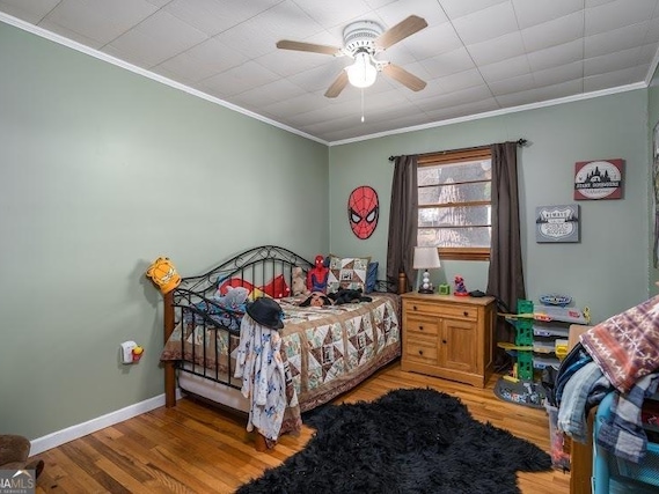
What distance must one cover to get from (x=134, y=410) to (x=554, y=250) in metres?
3.77

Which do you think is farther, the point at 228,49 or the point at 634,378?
the point at 228,49

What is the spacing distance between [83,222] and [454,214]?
3319 millimetres

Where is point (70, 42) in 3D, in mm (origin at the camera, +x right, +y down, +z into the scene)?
(-1688, -1335, 2238)

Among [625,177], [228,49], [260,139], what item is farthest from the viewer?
[260,139]

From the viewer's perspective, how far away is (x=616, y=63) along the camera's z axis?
8.15 ft

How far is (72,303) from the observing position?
2264mm

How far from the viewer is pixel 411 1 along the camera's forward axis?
1864mm

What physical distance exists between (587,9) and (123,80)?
304cm

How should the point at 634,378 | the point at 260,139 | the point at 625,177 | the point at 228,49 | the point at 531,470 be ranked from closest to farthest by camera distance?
the point at 634,378 → the point at 531,470 → the point at 228,49 → the point at 625,177 → the point at 260,139

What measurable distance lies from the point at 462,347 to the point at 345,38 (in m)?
2.66

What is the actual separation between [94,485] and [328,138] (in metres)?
3.93

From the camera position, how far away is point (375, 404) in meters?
2.63

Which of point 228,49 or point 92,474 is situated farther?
point 228,49

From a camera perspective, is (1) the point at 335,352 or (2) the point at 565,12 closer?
(2) the point at 565,12

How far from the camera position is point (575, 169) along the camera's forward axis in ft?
9.99

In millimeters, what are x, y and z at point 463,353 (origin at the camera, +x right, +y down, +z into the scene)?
(1218, 965, 3077)

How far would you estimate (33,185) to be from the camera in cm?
210

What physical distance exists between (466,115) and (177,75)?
2746 mm

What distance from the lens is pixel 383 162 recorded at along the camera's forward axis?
4.13 meters

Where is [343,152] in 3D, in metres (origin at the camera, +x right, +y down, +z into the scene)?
(0.19, -1.25, 4.48)

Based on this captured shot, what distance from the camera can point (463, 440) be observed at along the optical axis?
2146 millimetres

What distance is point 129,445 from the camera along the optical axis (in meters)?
2.16
